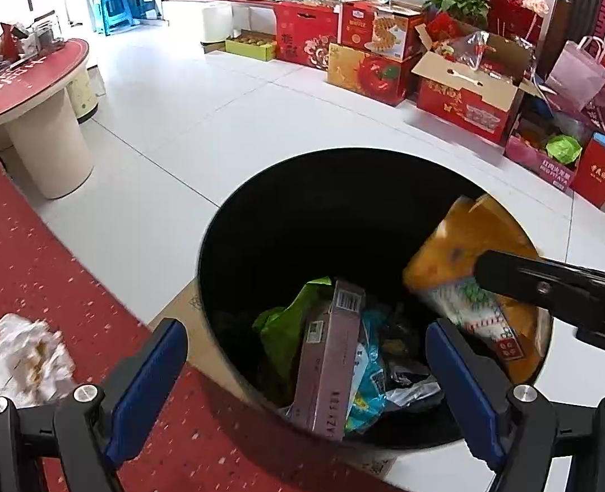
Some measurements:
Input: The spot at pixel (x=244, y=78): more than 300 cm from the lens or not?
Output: no
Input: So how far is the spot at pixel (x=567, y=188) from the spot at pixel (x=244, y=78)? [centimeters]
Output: 157.8 cm
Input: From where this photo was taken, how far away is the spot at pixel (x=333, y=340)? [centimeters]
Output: 28.4 cm
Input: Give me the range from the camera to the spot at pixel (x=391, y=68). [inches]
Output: 50.9 in
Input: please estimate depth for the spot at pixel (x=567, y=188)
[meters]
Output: 1.099 m
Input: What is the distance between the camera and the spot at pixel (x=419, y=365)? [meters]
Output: 0.300 m
